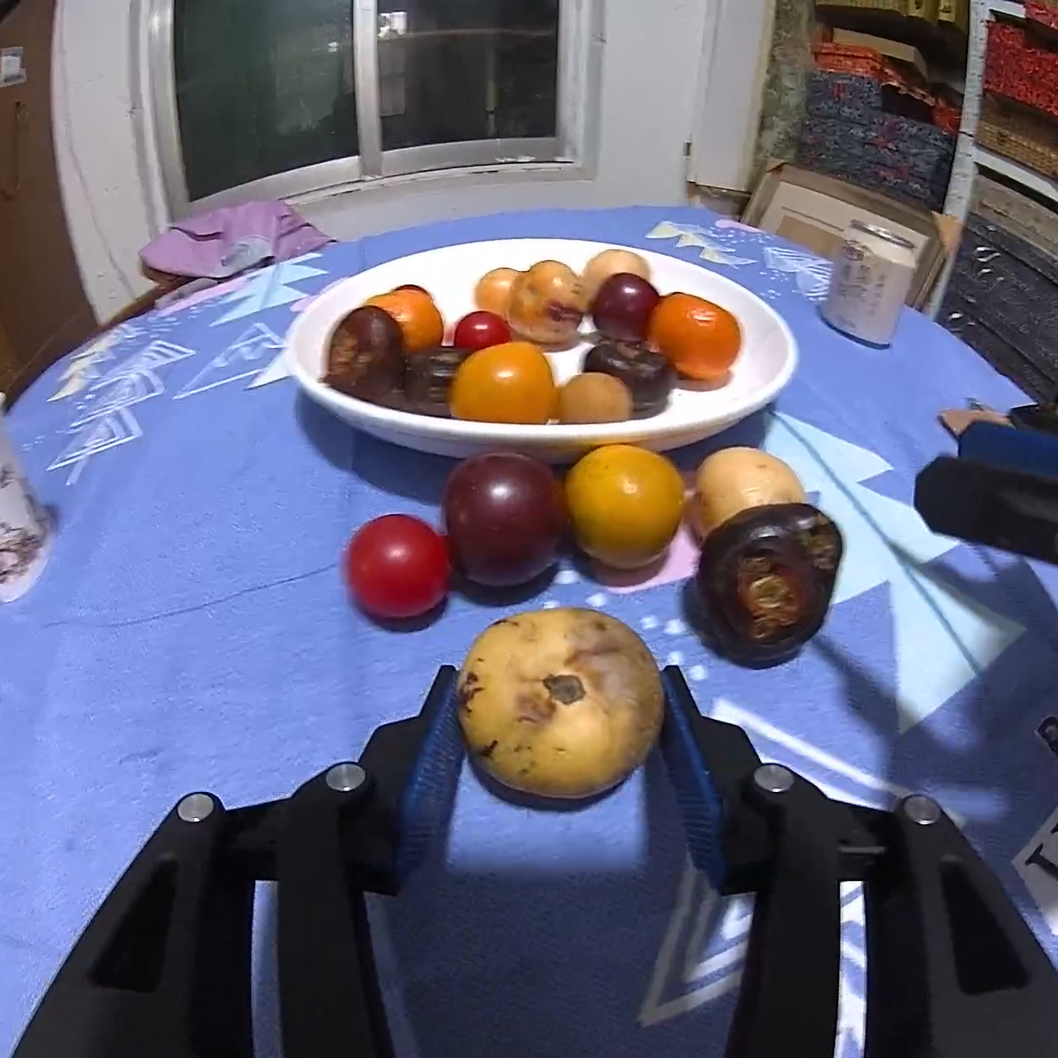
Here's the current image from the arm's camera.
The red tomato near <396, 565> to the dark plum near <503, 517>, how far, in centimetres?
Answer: 3.2cm.
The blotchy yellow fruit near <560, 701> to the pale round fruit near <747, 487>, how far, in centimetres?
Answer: 9.6cm.
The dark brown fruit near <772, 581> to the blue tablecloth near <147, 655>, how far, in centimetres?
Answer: 20.1cm.
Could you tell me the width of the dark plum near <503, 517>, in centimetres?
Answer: 3.4cm.
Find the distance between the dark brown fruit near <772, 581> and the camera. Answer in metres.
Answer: 0.130m.
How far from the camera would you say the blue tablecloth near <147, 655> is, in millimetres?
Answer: 135mm.
